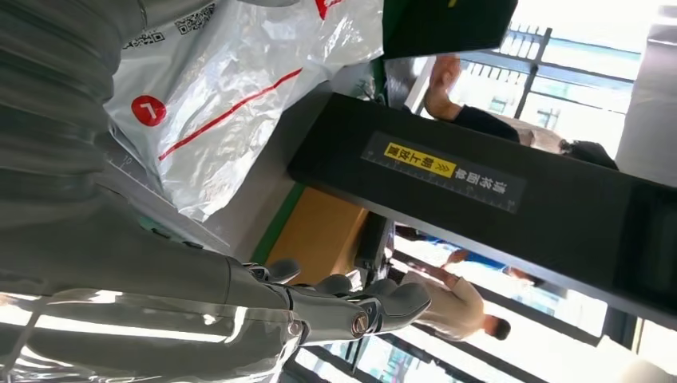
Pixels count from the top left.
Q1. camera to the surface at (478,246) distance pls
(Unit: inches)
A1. Roughly 15.3 inches.

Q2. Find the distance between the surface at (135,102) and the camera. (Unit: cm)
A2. Roughly 21.2 centimeters.

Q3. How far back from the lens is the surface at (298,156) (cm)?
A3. Roughly 48.0 centimeters.

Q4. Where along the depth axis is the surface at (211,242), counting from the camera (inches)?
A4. Roughly 15.2 inches.

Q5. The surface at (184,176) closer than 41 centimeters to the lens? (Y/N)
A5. Y.

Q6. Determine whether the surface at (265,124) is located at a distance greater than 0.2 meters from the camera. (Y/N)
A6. Y.

